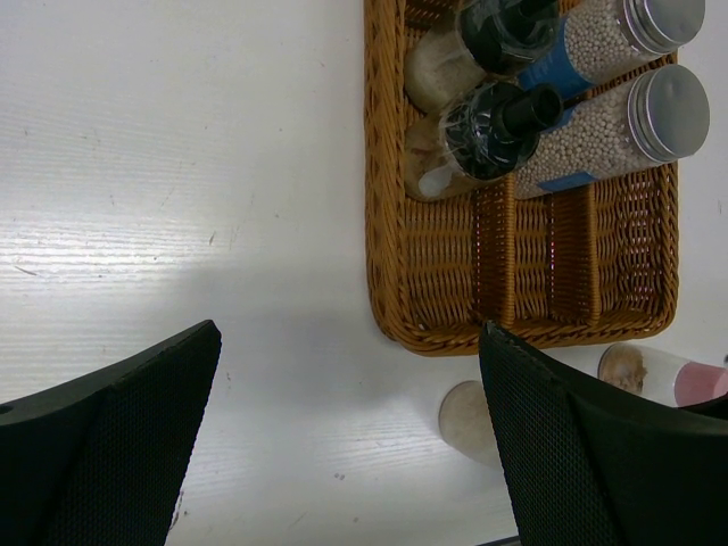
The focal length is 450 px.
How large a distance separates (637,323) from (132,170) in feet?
1.41

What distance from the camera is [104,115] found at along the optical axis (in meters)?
0.30

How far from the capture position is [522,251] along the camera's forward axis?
411mm

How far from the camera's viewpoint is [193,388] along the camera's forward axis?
12.6 centimetres

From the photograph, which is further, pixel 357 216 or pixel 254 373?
pixel 357 216

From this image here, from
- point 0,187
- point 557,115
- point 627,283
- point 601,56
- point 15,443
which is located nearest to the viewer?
point 15,443

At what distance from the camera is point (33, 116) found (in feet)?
0.93

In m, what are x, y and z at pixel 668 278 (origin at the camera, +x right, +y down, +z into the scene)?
(0.279, 0.001, 0.406)

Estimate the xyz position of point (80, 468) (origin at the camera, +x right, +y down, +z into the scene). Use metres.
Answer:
(-0.049, 0.033, 0.077)

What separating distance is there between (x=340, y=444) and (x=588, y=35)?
0.35 m

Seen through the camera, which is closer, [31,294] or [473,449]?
[31,294]

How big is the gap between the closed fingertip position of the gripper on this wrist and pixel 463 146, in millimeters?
172

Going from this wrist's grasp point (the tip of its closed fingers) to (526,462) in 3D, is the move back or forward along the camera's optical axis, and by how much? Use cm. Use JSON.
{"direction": "back", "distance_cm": 4.7}

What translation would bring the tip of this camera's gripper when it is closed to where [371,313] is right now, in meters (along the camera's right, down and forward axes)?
(0.012, 0.013, 0.217)

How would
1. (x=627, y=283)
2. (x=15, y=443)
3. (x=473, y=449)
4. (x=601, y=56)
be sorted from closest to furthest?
(x=15, y=443) < (x=601, y=56) < (x=473, y=449) < (x=627, y=283)

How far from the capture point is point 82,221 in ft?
0.96

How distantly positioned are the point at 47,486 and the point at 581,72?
369 millimetres

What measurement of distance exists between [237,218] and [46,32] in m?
0.17

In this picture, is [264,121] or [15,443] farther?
[264,121]

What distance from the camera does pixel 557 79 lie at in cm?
33.2

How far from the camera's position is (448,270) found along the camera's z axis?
0.39 meters

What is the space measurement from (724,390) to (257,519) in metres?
0.39

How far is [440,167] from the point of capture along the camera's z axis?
0.993 feet

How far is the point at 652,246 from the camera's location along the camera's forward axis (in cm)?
42.0

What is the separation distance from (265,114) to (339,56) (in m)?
0.08

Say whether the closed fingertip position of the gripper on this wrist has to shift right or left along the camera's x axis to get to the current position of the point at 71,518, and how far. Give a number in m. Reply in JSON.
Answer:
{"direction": "left", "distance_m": 0.044}

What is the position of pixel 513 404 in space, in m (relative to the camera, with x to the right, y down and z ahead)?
(0.037, 0.032, 0.111)
